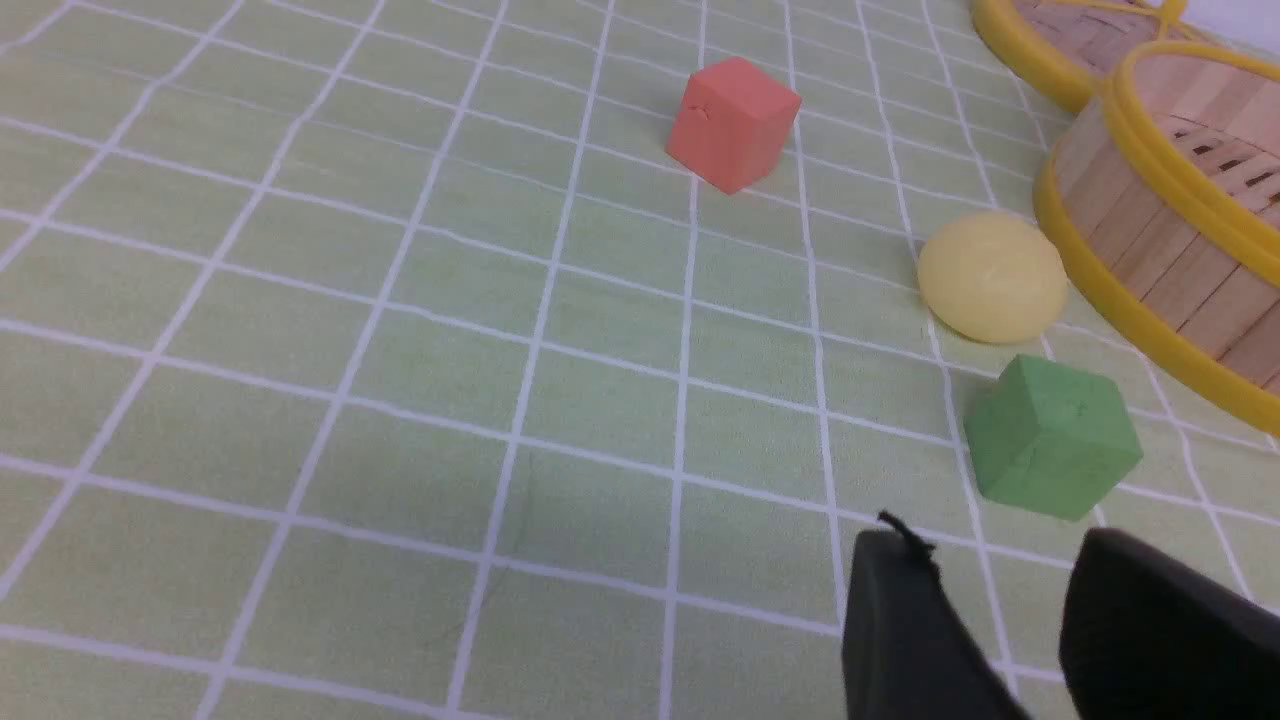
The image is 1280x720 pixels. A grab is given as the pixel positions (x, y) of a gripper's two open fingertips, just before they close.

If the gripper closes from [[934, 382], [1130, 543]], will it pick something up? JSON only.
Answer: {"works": true}

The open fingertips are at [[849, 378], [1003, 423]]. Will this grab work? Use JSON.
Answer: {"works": false, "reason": "finger_hits_object"}

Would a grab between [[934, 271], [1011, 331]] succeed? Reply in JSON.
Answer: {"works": false, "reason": "too_narrow"}

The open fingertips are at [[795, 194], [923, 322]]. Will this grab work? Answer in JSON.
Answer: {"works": false, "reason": "misses"}

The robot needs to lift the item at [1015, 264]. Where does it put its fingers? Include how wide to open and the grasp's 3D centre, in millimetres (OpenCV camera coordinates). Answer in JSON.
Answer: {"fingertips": [[898, 266], [1060, 335]], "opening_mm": 68, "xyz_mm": [130, -27, 352]}

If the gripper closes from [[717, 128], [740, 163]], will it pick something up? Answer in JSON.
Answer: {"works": false, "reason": "too_narrow"}

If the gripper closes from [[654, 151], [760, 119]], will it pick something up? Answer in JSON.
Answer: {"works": true}

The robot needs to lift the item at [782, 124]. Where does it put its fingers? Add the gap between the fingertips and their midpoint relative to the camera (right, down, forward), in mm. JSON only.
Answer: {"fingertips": [[673, 109], [780, 181]], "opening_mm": 58, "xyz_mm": [34, -95, 380]}

